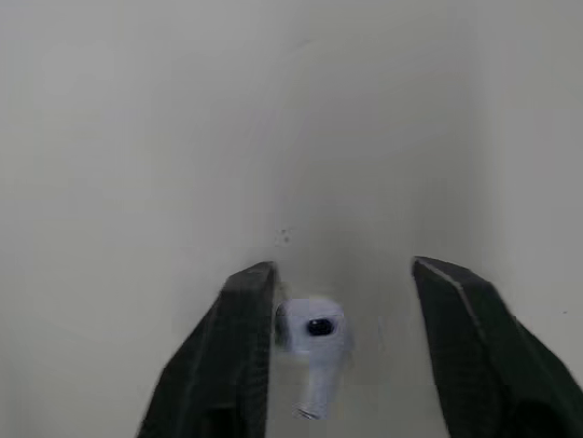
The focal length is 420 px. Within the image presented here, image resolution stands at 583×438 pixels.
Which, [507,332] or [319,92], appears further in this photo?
[319,92]

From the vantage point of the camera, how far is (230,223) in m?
0.100

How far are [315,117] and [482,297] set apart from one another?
0.177ft

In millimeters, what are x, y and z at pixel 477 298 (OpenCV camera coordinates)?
(32, 14, 70)

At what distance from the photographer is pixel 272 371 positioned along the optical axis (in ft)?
0.328

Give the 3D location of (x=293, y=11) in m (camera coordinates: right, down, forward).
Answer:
(0.001, -0.047, 0.095)

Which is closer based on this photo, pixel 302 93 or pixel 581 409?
pixel 581 409

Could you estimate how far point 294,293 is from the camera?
10.2 centimetres

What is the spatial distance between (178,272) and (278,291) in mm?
24

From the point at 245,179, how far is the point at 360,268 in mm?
35

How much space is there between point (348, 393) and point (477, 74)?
0.270ft

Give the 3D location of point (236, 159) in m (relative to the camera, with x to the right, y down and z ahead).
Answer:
(-0.013, -0.014, 0.099)

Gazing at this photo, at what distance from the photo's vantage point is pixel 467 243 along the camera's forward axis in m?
0.102

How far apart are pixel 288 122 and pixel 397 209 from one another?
3.3cm

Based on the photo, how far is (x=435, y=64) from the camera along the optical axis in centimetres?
9.7

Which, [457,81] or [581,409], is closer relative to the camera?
[581,409]

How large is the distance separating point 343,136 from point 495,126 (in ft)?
0.124

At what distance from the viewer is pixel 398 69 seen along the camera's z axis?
0.320ft

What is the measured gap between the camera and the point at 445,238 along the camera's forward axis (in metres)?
0.102

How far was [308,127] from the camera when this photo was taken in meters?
0.098

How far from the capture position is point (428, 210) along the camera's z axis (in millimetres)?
101
